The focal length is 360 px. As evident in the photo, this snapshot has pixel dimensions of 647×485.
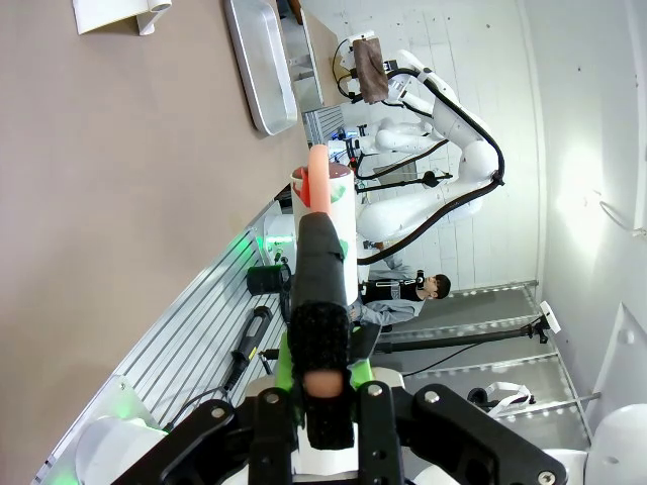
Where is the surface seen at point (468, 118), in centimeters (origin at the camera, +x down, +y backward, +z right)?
(-39.8, -91.7, 38.6)

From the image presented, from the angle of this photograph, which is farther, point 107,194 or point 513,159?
point 513,159

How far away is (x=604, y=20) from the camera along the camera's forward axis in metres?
1.791

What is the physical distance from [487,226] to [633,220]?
7.062ft

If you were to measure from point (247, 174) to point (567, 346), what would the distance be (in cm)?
395.5

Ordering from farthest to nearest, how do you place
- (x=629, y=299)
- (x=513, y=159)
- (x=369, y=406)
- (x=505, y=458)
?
(x=513, y=159) > (x=629, y=299) > (x=369, y=406) > (x=505, y=458)

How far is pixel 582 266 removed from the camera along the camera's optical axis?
118.03 inches

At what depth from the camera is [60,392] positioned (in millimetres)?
253

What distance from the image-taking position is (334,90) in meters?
2.402

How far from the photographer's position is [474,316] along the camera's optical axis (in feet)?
13.469

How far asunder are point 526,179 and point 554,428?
110.41 inches

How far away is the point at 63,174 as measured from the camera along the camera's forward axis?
282 millimetres

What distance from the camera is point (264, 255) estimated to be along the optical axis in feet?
3.497

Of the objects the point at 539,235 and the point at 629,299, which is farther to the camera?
the point at 539,235

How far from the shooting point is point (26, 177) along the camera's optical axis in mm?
238

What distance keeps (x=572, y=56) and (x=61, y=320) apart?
12.632 ft

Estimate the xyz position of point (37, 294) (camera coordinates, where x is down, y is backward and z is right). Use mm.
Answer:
(29, -247, -256)

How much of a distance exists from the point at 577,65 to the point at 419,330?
330.3 cm

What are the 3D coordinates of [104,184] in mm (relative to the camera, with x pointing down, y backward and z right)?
(-84, -339, -244)

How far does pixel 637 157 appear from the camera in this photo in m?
1.901

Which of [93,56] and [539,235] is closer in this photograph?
[93,56]

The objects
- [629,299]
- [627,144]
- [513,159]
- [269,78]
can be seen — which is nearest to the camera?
[269,78]

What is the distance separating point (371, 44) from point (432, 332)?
3699mm
